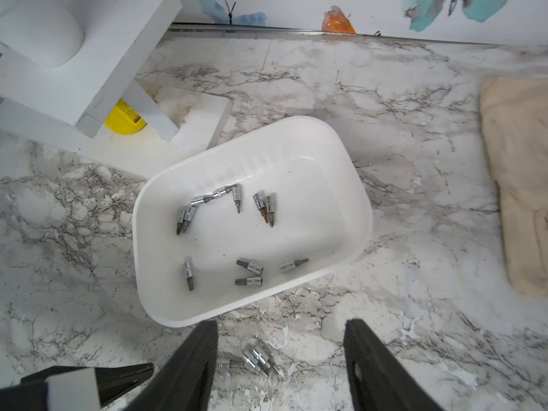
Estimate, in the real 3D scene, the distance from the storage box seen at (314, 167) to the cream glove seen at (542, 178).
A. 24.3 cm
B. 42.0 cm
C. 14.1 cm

A

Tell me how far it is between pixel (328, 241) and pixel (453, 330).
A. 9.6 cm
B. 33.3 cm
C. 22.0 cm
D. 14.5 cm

D

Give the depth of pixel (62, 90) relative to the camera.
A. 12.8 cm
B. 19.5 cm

B

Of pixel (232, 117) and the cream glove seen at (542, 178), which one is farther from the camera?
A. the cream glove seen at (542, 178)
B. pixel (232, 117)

B

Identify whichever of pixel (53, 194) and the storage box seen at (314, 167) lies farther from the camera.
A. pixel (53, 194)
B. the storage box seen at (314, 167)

A

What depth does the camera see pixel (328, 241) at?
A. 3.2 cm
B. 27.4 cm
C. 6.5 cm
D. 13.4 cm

B

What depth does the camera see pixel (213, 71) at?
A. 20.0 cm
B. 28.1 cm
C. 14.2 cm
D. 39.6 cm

D

